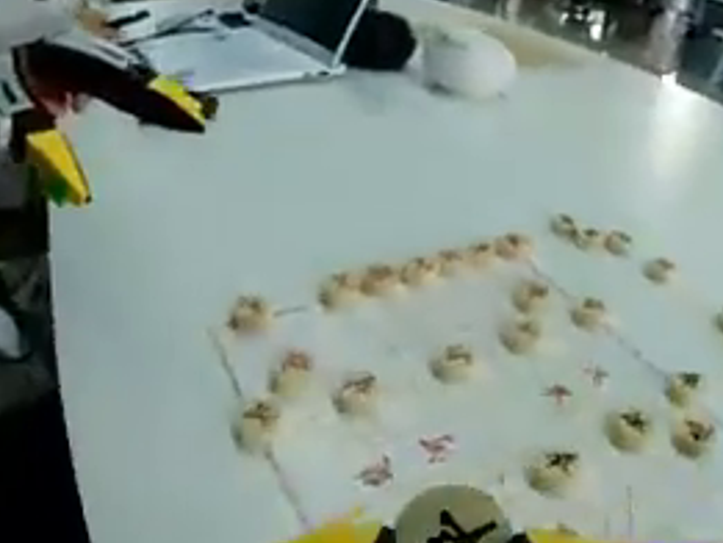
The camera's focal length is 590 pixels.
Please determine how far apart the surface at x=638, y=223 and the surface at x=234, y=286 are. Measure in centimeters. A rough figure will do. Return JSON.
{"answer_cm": 38}
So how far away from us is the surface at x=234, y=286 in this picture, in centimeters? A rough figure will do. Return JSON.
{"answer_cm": 40}
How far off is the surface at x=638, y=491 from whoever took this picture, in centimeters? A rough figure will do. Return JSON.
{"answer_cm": 27}
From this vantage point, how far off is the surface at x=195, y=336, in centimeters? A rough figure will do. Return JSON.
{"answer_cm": 36}
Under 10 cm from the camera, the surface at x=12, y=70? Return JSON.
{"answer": false}
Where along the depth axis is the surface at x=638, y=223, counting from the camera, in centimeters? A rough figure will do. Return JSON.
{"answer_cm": 52}
